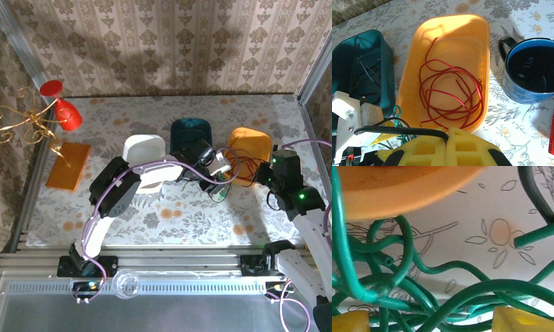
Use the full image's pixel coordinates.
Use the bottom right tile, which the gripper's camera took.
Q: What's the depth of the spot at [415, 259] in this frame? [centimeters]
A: around 12.3 centimeters
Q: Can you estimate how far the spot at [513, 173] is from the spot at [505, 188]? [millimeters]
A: around 10 millimeters
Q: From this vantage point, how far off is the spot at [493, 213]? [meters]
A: around 0.137 meters
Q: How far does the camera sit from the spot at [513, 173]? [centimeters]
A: around 14.3 centimeters
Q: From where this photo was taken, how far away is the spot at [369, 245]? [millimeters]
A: around 105 millimeters
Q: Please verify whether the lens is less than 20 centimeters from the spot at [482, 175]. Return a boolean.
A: true
